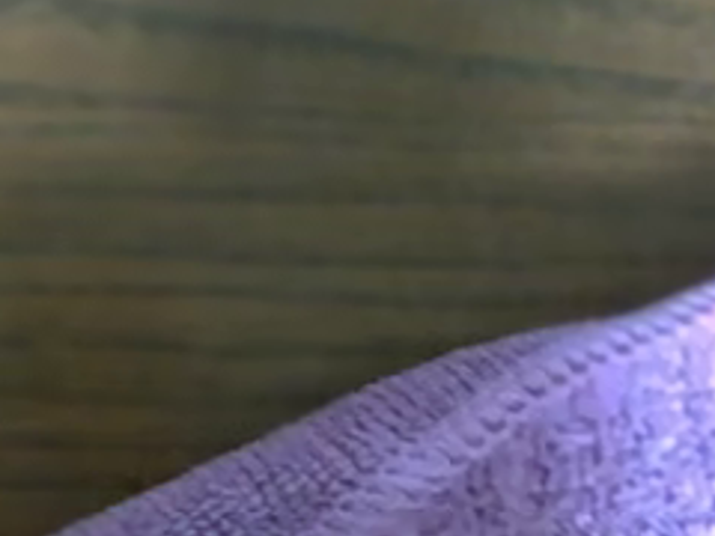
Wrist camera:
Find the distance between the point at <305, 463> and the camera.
approx. 11.2 cm
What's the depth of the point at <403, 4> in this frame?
approx. 13.0 cm
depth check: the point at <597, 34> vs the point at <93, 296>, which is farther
the point at <597, 34>
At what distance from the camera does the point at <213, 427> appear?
approx. 11.7 cm
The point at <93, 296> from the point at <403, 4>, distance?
approx. 5.6 cm
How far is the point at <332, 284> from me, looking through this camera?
approx. 12.4 cm
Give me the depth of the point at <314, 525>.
approx. 11.2 cm
